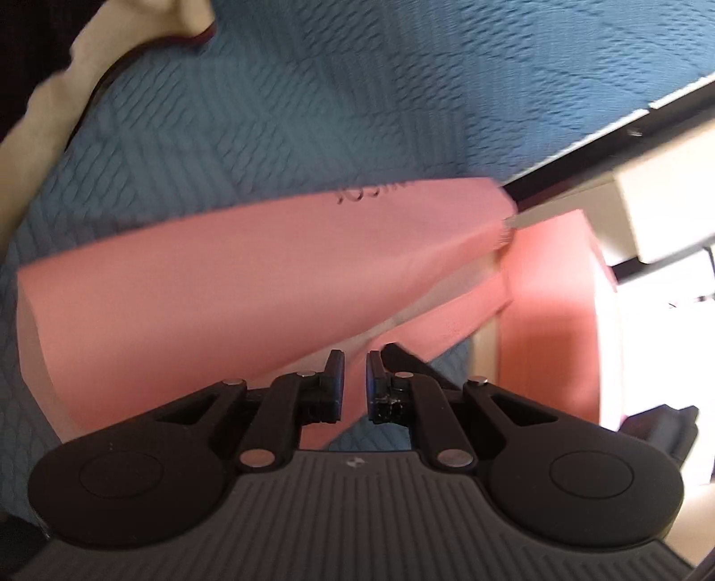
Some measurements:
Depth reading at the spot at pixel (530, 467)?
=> 2.1 inches
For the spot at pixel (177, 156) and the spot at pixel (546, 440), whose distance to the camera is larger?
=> the spot at pixel (177, 156)
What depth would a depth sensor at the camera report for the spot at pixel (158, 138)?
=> 5.5 inches
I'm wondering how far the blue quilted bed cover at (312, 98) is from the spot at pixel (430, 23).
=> 4.8 inches
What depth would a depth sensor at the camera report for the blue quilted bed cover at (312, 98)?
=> 8.5 inches
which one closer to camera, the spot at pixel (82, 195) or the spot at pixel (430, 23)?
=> the spot at pixel (82, 195)
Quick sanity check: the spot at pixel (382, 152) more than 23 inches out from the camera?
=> nope
